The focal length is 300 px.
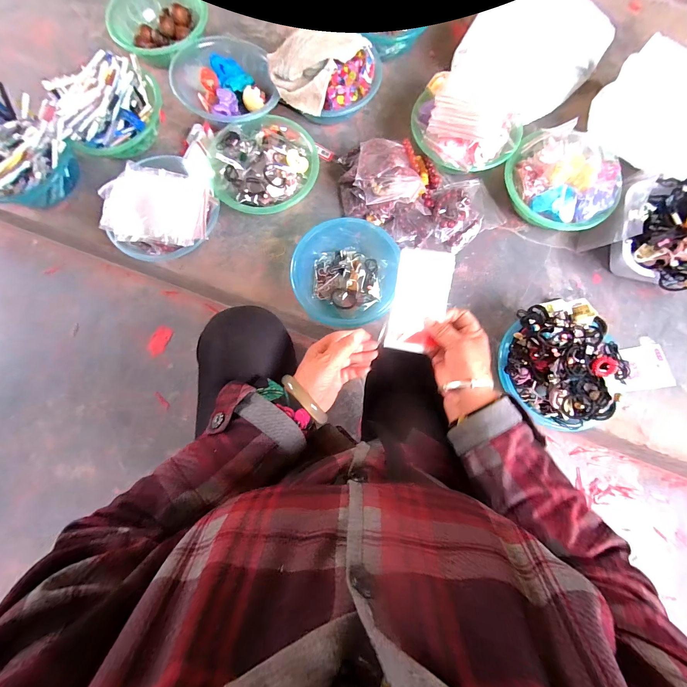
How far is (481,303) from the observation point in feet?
2.19

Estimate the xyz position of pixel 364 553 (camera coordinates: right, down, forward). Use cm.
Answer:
(1.3, 13.3, 19.1)

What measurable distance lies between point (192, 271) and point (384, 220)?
45.4 cm

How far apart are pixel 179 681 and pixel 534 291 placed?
785mm

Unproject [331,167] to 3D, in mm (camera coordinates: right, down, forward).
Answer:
(-28, -418, 720)

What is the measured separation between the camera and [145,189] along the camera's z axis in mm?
588

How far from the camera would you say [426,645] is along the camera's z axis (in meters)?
0.15

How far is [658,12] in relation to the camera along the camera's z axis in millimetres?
802

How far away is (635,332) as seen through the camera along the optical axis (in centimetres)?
65.1

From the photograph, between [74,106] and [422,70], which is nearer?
[74,106]

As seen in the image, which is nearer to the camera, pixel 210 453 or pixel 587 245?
pixel 210 453

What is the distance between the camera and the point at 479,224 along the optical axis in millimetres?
668

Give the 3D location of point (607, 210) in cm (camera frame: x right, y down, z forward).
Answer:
(54.9, -27.6, 62.7)

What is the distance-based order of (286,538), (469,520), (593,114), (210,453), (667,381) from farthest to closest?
1. (593,114)
2. (667,381)
3. (210,453)
4. (469,520)
5. (286,538)

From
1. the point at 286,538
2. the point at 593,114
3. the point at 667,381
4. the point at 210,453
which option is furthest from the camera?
the point at 593,114

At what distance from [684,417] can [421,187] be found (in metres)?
0.71

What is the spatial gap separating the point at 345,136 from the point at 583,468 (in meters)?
1.03

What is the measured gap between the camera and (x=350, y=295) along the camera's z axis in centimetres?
65.5

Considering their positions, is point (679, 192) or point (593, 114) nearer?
point (679, 192)

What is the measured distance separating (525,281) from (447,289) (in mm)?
410

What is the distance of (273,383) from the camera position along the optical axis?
1.150 ft

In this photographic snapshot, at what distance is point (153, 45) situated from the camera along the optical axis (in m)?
0.76

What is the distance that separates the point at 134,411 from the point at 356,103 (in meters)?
0.94
